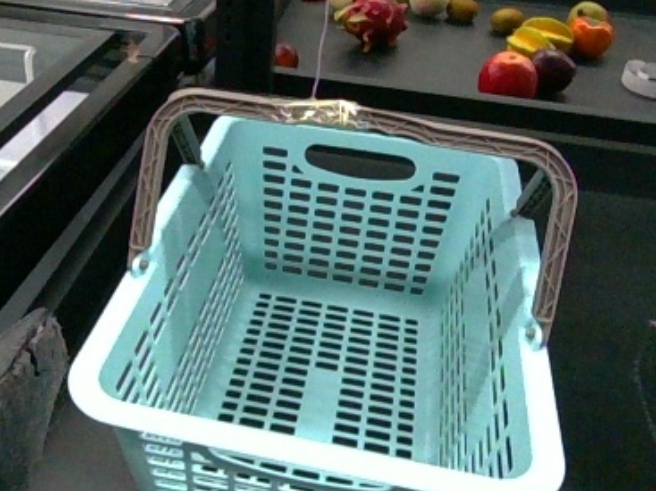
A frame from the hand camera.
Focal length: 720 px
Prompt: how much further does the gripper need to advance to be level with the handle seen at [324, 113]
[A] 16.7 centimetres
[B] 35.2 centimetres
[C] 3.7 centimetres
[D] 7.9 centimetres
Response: B

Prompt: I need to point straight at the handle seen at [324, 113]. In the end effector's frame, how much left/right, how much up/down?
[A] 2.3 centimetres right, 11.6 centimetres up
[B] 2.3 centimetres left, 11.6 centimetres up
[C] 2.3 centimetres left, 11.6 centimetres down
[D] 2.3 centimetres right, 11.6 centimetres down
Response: D

